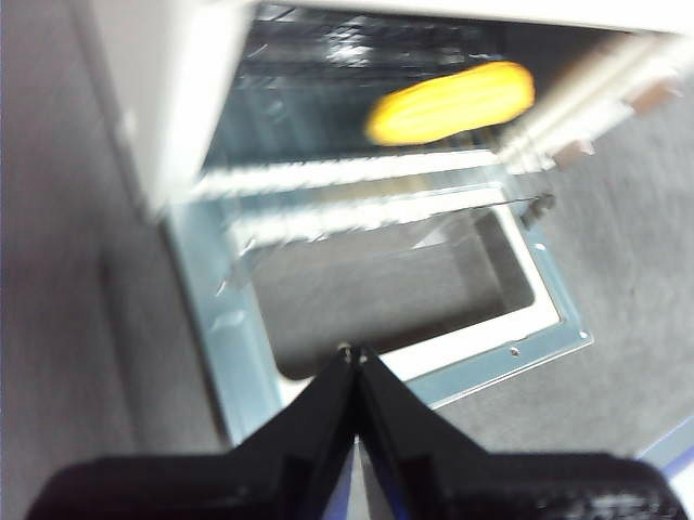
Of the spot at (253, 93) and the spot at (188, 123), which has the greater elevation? The spot at (188, 123) is higher.
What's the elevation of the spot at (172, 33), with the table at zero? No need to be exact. Its height is 172 mm.
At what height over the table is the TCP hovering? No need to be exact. The tips are 194 mm up.
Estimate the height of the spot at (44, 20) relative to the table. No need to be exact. It's 0 mm up.
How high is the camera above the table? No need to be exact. The camera is at 307 mm.
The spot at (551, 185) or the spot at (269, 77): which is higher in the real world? The spot at (269, 77) is higher.
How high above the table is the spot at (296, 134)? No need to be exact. It's 39 mm up.
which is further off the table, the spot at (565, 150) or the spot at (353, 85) It's the spot at (565, 150).
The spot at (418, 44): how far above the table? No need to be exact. Its height is 52 mm.
